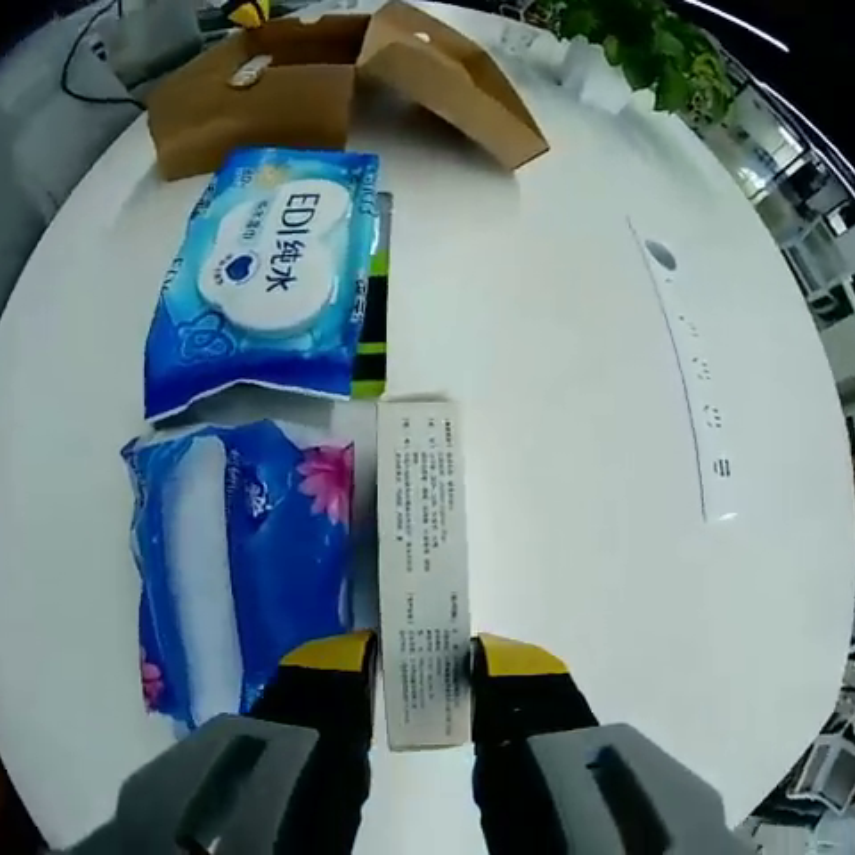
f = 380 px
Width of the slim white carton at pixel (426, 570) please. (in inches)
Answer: Just about 1.1 in.
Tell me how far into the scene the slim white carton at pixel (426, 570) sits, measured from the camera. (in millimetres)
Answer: I'd estimate 110 mm.
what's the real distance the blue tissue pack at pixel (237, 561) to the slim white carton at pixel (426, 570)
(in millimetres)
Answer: My estimate is 59 mm.
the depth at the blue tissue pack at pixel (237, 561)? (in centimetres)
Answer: Roughly 10.5 cm.
